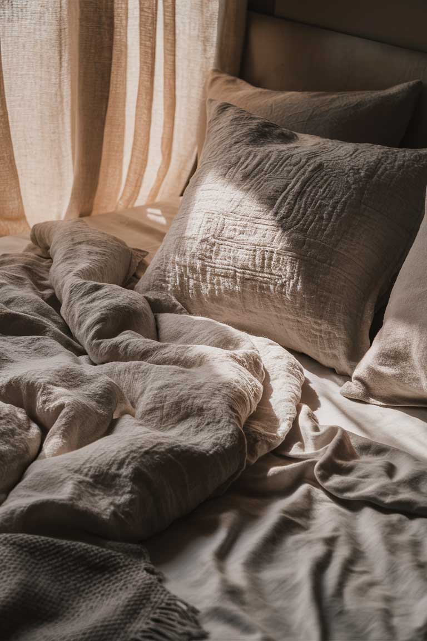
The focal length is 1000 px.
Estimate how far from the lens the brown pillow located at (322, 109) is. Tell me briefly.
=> Estimated at 2.8 meters.
